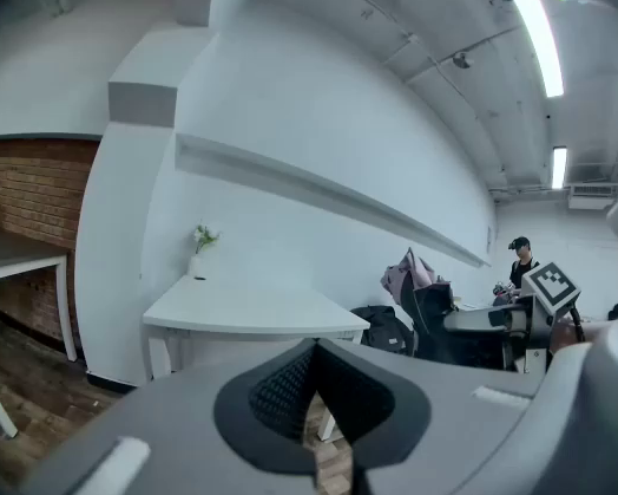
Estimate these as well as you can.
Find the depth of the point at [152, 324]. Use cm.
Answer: 35.8
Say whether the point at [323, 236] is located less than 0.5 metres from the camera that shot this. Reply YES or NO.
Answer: NO.
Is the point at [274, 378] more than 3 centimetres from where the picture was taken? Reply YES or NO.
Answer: YES.
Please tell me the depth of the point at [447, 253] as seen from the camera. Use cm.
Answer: 204.1
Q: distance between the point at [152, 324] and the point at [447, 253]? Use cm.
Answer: 283.9
